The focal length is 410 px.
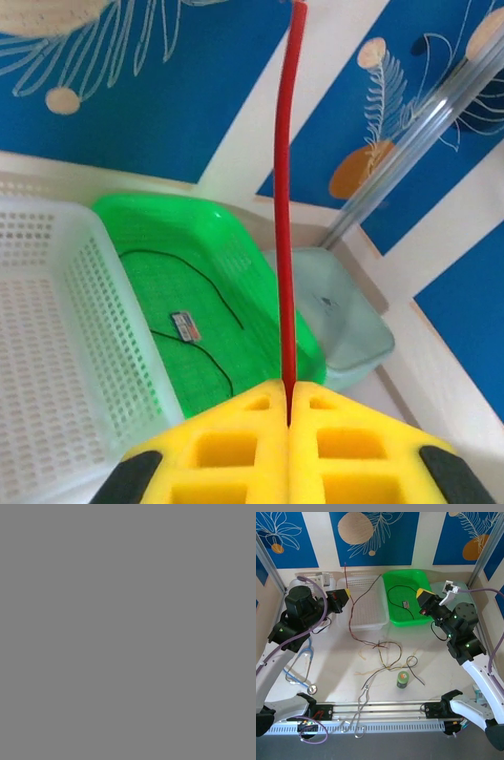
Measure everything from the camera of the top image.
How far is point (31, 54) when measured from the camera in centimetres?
45.1

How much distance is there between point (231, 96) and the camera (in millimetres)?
586

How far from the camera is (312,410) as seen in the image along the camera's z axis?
7.6 cm

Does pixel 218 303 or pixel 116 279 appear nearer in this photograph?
pixel 116 279

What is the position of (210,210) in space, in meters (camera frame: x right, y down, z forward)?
(-0.071, -0.072, 0.724)

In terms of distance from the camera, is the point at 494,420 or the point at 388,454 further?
the point at 494,420

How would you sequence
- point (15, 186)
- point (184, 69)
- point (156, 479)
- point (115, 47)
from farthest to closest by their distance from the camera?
point (15, 186) → point (184, 69) → point (115, 47) → point (156, 479)

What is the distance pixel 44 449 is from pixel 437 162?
784 mm

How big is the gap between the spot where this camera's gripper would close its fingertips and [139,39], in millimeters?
495

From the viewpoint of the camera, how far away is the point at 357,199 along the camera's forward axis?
0.91 meters

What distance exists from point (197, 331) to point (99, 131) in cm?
31.4

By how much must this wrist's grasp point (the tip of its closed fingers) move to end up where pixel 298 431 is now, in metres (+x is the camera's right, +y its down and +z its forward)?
(-0.001, -0.005, -0.024)

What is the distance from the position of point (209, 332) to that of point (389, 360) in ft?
1.40

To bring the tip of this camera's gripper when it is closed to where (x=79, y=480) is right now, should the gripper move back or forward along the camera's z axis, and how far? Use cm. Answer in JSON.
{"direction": "forward", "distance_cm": 34.2}

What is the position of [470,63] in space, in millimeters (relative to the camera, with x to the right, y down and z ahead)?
(398, -344, 717)

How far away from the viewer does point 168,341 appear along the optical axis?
605 mm

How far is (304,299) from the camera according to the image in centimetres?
69.4

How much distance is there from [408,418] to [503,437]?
172 mm

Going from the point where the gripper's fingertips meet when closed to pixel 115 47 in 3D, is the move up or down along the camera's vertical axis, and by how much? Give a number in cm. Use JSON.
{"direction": "up", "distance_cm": 26.7}

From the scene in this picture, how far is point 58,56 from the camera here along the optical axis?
462mm

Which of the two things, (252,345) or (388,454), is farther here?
(252,345)

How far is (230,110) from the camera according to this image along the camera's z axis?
0.60 m

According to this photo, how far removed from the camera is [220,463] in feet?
0.24

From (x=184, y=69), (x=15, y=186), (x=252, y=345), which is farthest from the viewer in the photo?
(x=252, y=345)

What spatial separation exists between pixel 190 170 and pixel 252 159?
107 mm

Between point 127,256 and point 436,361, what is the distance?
0.61 metres

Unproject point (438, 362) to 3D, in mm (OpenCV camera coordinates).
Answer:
(364, 217, 778)
